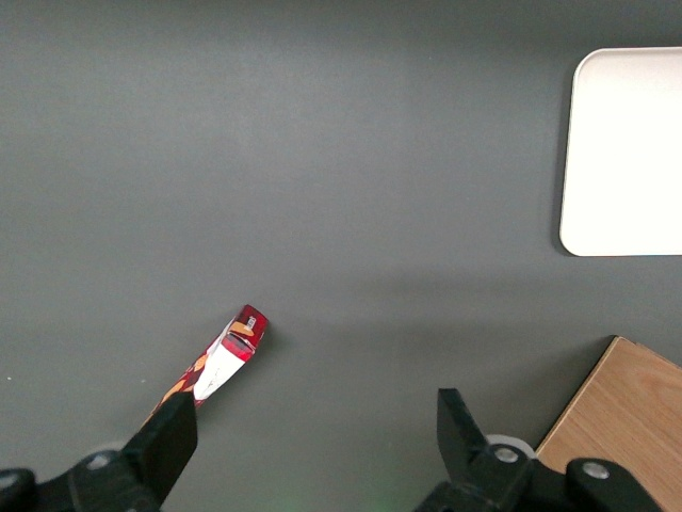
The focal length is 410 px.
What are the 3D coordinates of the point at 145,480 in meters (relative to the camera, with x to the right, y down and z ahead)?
(-0.056, 0.061, 0.115)

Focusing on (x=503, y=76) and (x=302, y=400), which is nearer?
(x=503, y=76)

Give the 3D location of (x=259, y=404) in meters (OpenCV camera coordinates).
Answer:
(-0.130, 0.220, 0.635)

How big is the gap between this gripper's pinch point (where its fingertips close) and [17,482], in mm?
93

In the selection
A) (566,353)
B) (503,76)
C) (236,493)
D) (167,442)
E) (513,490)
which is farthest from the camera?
(236,493)

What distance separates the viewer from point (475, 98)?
54.0 cm

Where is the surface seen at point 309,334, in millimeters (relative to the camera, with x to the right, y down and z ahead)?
(-51, 107, 610)

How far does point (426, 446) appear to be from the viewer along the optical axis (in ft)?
2.121

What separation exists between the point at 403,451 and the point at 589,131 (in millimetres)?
536

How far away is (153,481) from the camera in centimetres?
11.9

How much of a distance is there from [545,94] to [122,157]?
0.571 metres

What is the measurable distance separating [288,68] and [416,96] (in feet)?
0.560

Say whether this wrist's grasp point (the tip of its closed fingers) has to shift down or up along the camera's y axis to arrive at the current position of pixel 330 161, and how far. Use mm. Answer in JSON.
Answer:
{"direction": "up", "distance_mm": 187}

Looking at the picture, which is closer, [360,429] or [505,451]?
[505,451]

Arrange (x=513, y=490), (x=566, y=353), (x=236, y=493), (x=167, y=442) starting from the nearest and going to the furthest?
(x=513, y=490)
(x=167, y=442)
(x=566, y=353)
(x=236, y=493)

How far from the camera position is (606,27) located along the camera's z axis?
1.705 ft

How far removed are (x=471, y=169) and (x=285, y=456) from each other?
0.517 meters

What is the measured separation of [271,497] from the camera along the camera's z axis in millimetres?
669

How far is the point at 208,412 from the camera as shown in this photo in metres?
0.638

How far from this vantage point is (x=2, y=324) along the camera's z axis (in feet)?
2.012

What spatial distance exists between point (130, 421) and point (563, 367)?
0.670 meters

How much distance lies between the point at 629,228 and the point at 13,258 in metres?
0.873

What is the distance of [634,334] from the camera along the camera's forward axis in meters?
0.604

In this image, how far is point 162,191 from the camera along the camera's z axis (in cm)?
56.9

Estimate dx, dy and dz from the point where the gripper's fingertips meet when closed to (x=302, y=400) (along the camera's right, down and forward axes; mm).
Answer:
(-52, 160, 469)

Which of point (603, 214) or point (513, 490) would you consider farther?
point (603, 214)

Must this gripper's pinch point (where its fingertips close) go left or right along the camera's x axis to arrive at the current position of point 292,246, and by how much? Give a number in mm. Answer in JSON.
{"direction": "left", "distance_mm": 61}
